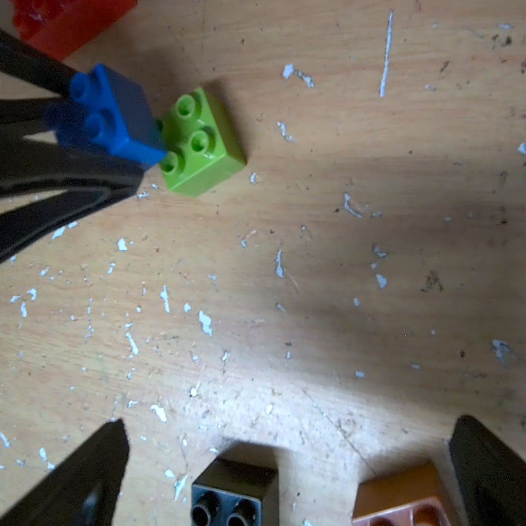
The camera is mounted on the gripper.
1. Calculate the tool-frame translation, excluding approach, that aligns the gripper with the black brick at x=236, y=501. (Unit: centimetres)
left: 1.7 / down: 5.5
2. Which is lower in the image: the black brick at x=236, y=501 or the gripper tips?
the black brick at x=236, y=501
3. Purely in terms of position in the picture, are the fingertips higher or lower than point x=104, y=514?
higher
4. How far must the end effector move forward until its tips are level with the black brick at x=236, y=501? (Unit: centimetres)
1.4
